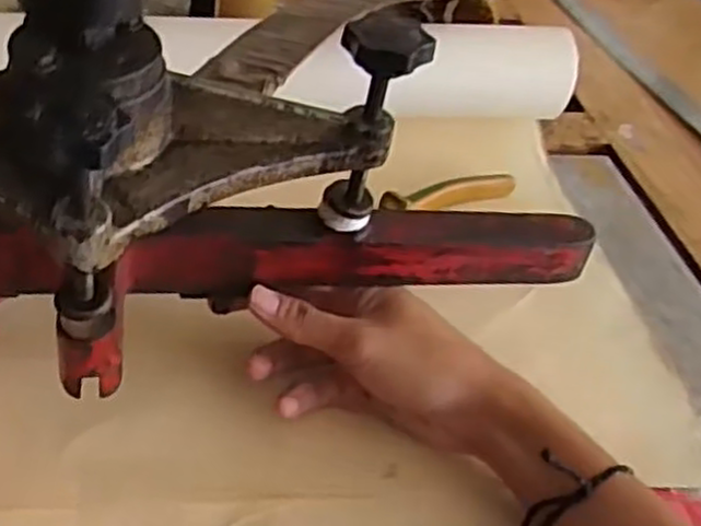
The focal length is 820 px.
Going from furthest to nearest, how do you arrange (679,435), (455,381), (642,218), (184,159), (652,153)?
(652,153)
(642,218)
(679,435)
(455,381)
(184,159)

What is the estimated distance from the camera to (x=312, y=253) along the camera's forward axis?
392mm

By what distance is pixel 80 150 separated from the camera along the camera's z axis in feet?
0.823

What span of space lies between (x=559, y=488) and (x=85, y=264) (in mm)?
223

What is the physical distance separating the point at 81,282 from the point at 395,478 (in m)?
0.190

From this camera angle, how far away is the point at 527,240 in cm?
42.6

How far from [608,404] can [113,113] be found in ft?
1.088

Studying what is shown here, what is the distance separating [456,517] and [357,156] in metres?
0.178

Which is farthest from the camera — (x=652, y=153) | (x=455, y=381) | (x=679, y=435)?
(x=652, y=153)

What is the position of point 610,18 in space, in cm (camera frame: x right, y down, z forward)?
(27.6, -26.6, 93.6)

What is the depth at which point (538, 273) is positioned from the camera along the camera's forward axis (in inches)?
17.03

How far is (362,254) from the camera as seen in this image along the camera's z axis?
0.399m

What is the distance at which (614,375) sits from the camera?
49.2cm

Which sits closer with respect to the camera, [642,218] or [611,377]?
[611,377]

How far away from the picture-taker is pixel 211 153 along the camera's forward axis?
1.110 feet

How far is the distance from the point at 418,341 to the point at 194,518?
0.133 m

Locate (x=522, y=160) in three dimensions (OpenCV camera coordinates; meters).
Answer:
(0.125, -0.077, 0.638)

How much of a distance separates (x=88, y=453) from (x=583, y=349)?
0.288m

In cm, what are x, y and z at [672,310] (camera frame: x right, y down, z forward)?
(19.4, 2.9, 54.0)

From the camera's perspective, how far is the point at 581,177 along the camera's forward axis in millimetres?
640

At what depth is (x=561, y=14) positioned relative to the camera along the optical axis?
33.90 inches

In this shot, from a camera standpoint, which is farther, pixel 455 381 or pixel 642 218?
pixel 642 218
